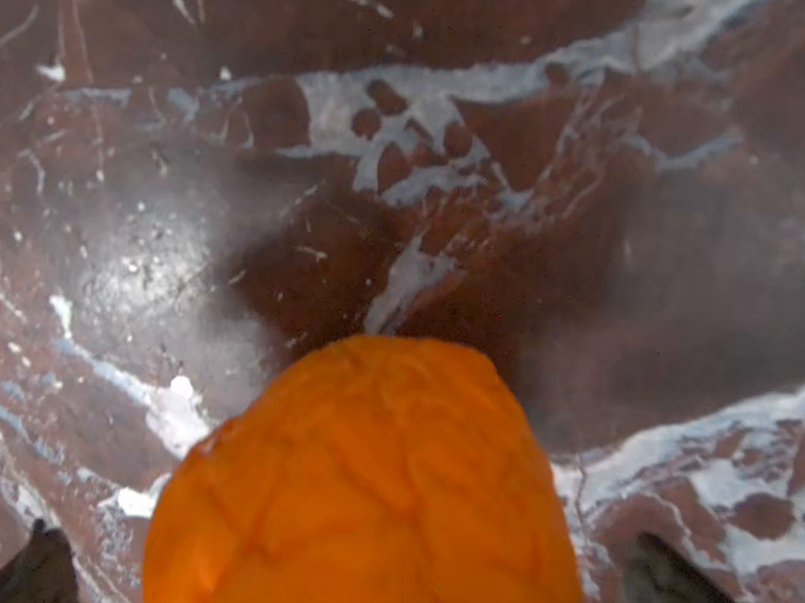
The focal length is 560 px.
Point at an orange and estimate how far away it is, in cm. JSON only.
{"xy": [364, 595], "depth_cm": 6.7}
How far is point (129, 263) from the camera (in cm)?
11.4
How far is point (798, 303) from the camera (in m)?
0.101
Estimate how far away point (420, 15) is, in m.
0.088
